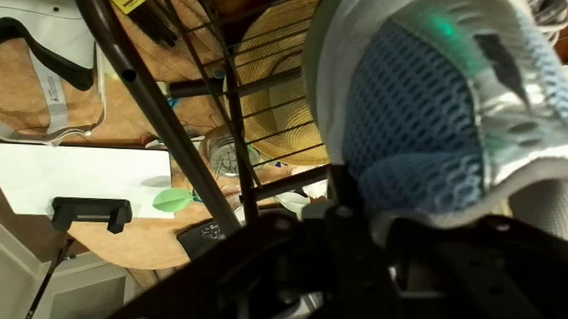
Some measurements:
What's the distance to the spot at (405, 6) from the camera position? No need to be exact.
Estimated at 140mm.
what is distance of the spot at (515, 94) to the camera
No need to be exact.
I'd say 117mm.
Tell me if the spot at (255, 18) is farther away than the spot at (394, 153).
Yep.
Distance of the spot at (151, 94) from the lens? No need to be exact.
The depth is 225mm.
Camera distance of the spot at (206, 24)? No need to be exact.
602mm, roughly.
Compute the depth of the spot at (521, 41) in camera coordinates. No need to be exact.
Roughly 125mm.
